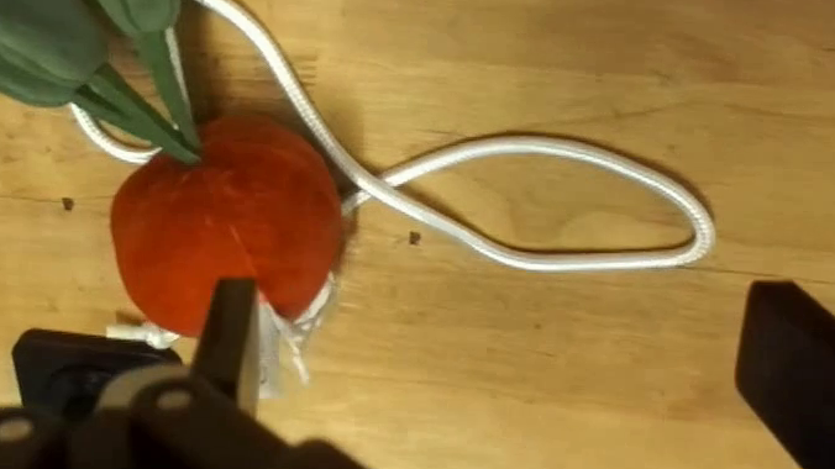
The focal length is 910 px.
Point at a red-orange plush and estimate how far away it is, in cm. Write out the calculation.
Location: (232, 216)
Edges: (114, 243), (339, 202)
Size in pixels = √((339 − 114)² + (243 − 202)²) = 229 px
Real size ≈ 7.4 cm
Distance from the camera = focal length × real size / size in pixels = 910 × 7.4 / 229 = 29.4 cm
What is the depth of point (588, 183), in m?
0.325
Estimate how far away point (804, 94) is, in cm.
29.7
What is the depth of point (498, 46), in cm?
30.4
